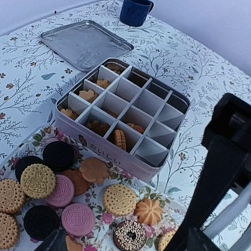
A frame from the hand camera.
[INFO] the box at (x=104, y=151) - width: 19 centimeters
[INFO] camera-to-box at (x=104, y=151) distance: 30 centimeters
